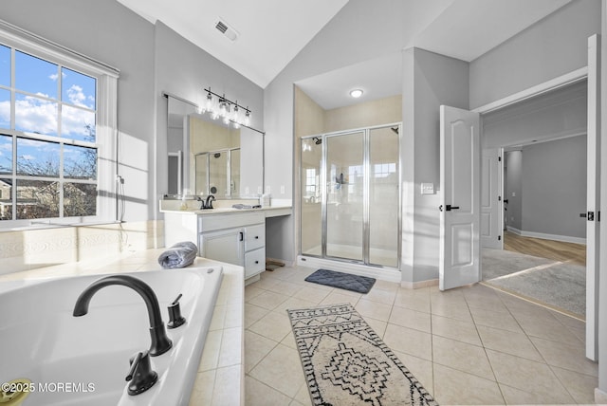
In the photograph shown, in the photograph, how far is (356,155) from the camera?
3.28 metres

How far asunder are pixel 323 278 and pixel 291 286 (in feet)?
1.49

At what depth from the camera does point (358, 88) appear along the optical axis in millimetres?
3432

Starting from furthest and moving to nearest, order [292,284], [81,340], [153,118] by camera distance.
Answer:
[292,284] → [153,118] → [81,340]

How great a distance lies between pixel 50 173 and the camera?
1.66 metres

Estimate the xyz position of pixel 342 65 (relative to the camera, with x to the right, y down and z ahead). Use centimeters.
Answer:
(51, -176, 288)

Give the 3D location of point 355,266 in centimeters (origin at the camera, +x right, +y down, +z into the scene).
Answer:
(69, 84, 299)

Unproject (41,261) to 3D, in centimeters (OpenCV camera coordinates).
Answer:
(-183, 41, 156)

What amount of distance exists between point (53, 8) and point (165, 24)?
84 cm

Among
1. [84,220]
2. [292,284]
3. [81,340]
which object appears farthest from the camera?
[292,284]

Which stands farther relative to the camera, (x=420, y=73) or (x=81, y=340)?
(x=420, y=73)

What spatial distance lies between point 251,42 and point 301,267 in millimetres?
3049

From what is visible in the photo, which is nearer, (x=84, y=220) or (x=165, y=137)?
(x=84, y=220)

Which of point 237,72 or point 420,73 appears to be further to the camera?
point 237,72

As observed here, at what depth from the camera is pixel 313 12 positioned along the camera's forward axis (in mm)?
2809

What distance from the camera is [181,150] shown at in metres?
2.38

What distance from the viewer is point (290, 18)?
9.02ft

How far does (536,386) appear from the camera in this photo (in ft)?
3.99

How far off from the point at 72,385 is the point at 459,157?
3.50 meters

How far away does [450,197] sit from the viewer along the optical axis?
2453 mm

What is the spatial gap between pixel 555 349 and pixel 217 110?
3.73 m

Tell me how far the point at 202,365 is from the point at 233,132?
2789 mm

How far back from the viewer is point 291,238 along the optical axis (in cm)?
332
